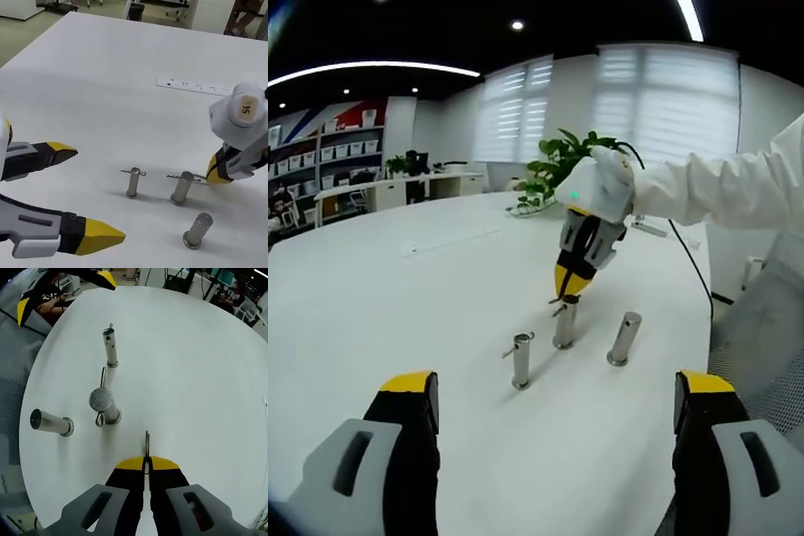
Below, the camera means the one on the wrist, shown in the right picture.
whether the potted plant near (559, 157) is farther from the viewer than point (358, 265)
Write 1 for yes and 0 for no.
1
whether point (468, 456) is farther from the viewer than point (413, 363)
Write 1 for yes and 0 for no.
0
whether point (369, 240) is farther from the viewer than point (443, 131)
Write 1 for yes and 0 for no.
0
whether point (497, 462) is farther from the viewer than point (641, 132)
Write 1 for yes and 0 for no.
0
Distance of point (358, 265) relative to the potted plant near (559, 157)? (Unit: millimeters) No need to be exact.
818
What is the true 3D distance from point (468, 456) to point (497, 462)? (Unit: millimeters) No need to be exact.
24
Taking depth into account, what's the distance between point (443, 131) and point (369, 240)? (Unit: millimeters) No need to be exact.
4900
